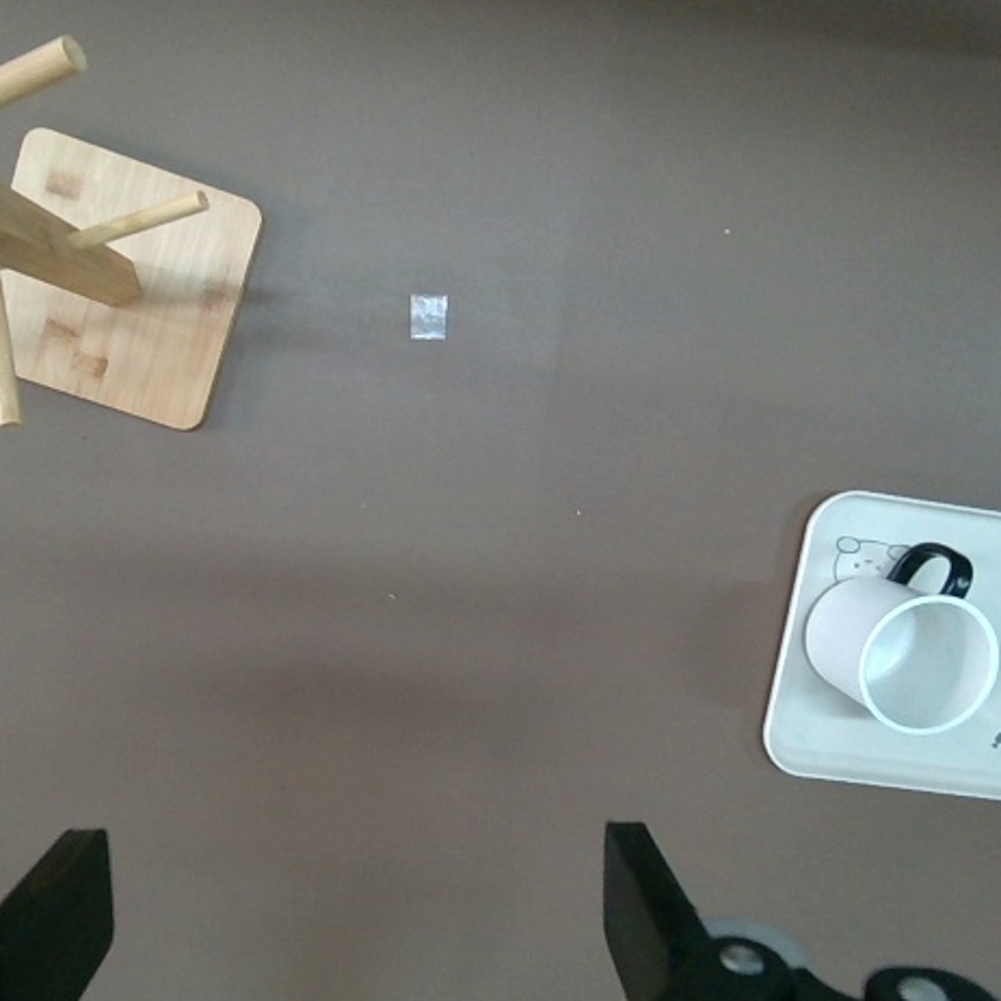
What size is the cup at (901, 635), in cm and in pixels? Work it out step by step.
Physical size ≈ 10.9 cm
Edge pixels: (873, 578), (947, 730)
Size in pixels = √((947 − 873)² + (730 − 578)²) = 169 px
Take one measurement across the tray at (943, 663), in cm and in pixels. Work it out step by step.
Physical size ≈ 22.0 cm
Edge pixels: (929, 789), (962, 508)
Size in pixels = √((962 − 929)² + (789 − 508)²) = 283 px
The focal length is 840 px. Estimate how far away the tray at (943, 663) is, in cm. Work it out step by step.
Depth = focal length × physical size / size in pixels = 840 × 22.0 / 283 = 65.3 cm
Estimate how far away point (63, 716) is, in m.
0.604
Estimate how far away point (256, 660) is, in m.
0.605
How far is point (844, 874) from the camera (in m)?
0.654
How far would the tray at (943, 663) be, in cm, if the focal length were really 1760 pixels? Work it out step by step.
Depth = focal length × physical size / size in pixels = 1760 × 22.0 / 283 = 136.8 cm
